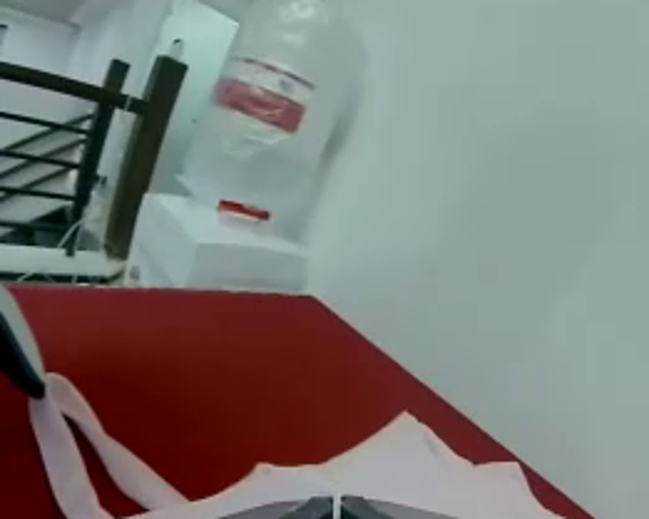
- pixel (244, 88) depth: 65.2 centimeters
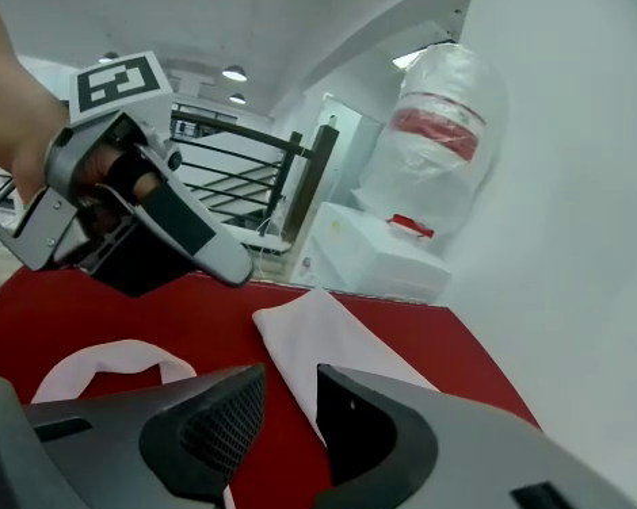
- pixel (377, 328) depth: 28.8 centimeters
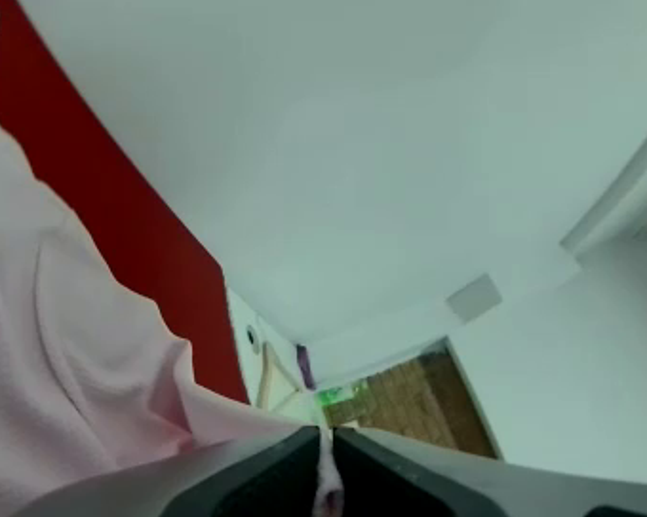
- pixel (294, 42) depth: 27.3 centimeters
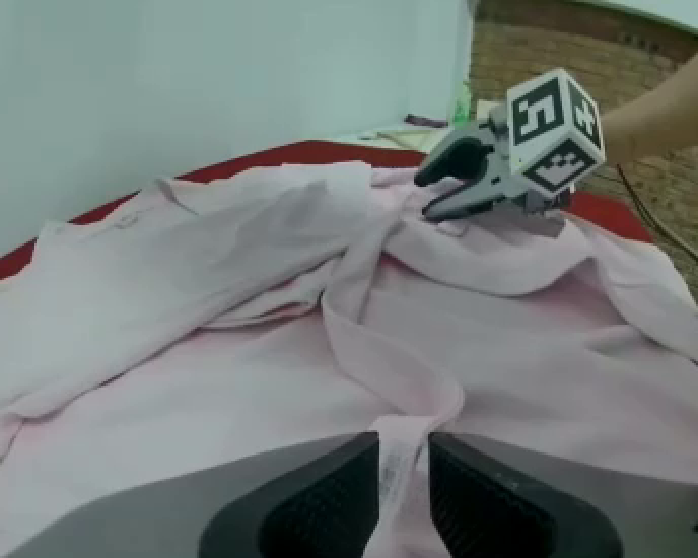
- pixel (230, 238) depth: 28.3 centimeters
